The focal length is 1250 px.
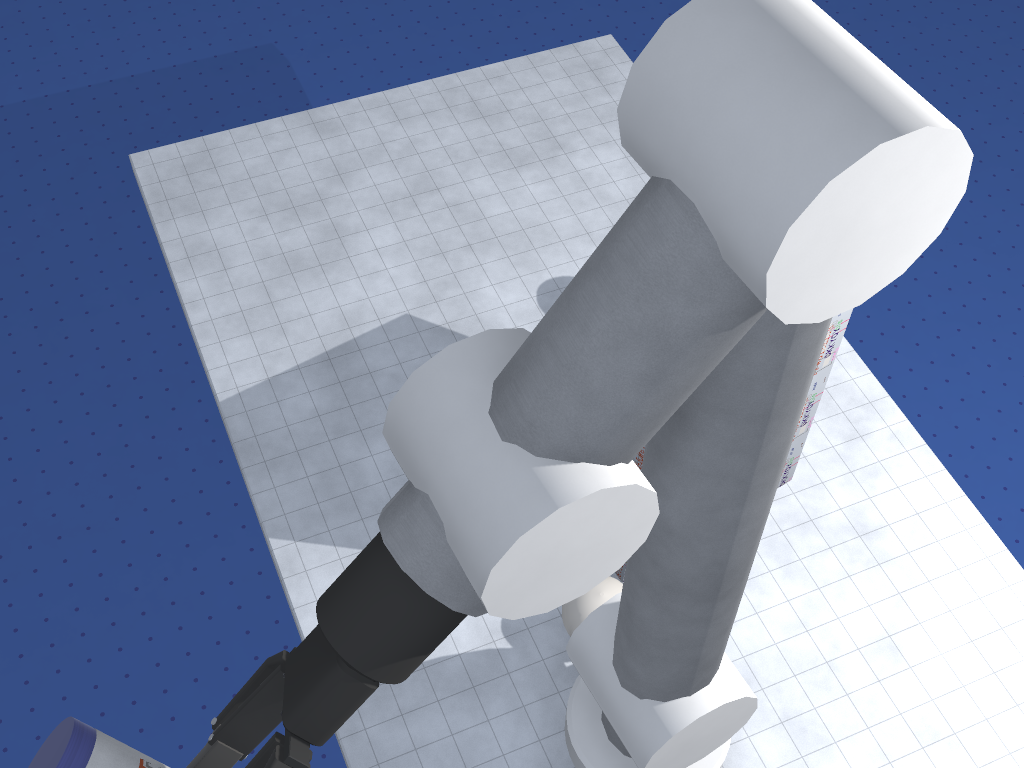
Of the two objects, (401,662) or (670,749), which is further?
(670,749)

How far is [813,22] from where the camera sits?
533mm

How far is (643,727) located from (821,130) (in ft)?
1.879

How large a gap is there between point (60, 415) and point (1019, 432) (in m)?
1.678

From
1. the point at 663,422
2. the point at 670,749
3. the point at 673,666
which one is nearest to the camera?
the point at 663,422

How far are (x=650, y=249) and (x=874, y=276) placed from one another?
0.101 meters

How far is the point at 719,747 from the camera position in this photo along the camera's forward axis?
1.042 meters

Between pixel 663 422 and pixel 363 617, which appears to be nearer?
pixel 663 422

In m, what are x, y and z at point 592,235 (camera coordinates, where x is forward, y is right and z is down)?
(1.458, 0.094, -0.173)

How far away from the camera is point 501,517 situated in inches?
24.07

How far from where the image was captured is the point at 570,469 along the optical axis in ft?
2.020

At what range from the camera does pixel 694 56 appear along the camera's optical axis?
0.534 meters

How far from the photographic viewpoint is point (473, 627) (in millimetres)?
1143

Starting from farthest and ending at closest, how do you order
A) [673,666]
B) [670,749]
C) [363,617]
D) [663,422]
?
[670,749], [673,666], [363,617], [663,422]

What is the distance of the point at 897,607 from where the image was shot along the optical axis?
1167 millimetres

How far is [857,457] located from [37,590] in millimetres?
1321

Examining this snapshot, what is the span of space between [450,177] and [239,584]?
81.7cm

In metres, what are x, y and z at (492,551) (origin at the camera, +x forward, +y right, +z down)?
(0.613, -0.010, 0.082)

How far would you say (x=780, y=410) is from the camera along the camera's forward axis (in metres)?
0.654

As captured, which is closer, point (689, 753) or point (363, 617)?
point (363, 617)

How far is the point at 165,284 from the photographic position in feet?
7.779

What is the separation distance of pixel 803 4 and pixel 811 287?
0.125 metres

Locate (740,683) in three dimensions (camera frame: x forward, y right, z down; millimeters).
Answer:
(959, 175, 229)
